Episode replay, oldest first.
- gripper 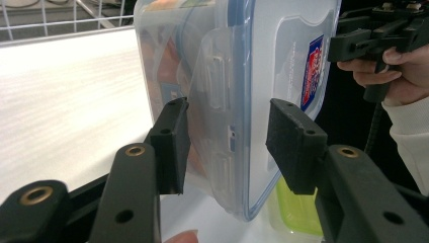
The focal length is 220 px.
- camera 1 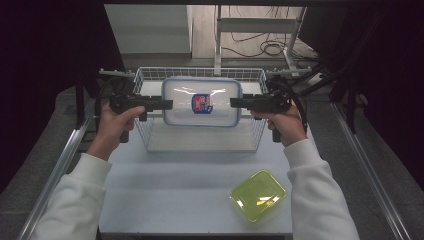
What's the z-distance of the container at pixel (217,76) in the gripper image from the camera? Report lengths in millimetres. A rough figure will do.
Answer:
111 mm
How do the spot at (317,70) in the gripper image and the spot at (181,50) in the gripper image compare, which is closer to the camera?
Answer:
the spot at (181,50) in the gripper image
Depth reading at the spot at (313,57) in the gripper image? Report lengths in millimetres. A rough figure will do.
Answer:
201 mm
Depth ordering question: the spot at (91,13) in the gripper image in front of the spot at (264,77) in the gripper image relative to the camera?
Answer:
no
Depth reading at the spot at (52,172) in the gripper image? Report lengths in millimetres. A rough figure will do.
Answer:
296 mm
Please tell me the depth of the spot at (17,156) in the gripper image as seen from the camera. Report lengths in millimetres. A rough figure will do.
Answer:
295 mm
